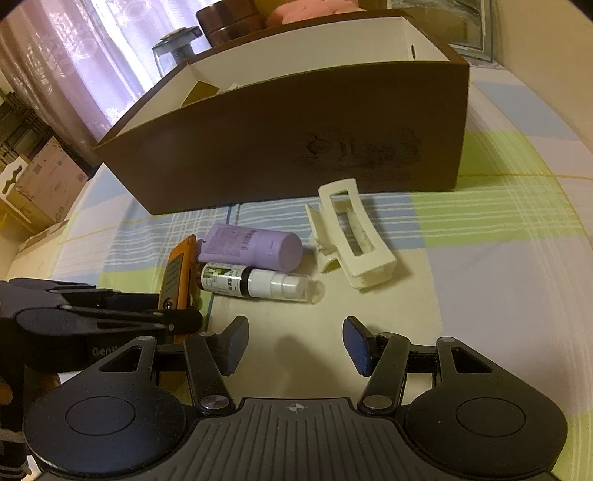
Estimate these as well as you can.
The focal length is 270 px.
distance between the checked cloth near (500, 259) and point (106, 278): 39.9cm.
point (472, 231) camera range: 18.7cm.
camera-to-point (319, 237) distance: 18.8cm.
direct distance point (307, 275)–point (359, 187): 9.3cm.
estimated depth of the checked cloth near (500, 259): 16.8cm.
